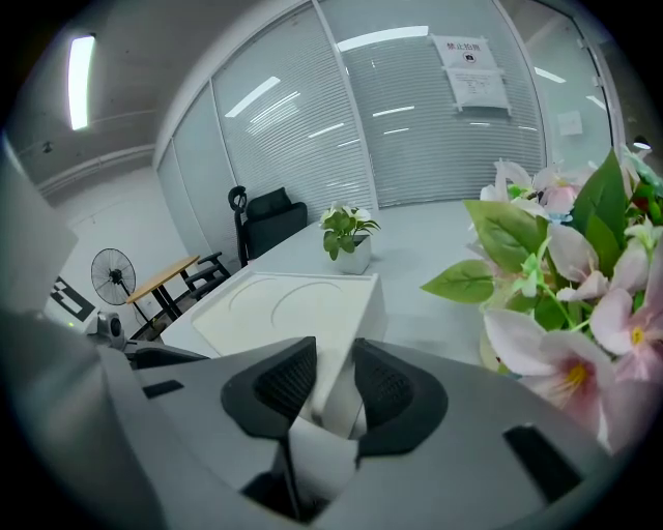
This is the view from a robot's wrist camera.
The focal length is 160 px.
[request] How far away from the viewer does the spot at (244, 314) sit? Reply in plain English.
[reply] It's 17.2 cm away.
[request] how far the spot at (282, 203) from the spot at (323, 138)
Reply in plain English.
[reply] Close to 47.8 cm.
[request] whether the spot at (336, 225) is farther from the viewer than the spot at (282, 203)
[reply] no
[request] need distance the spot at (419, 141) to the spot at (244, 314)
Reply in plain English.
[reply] The distance is about 98.6 cm.
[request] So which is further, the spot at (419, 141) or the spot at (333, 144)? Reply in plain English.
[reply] That's the spot at (333, 144).
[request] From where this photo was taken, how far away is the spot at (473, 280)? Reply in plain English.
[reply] It's roughly 7.3 cm from the lens.
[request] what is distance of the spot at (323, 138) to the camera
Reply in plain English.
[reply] Roughly 76.4 cm from the viewpoint.
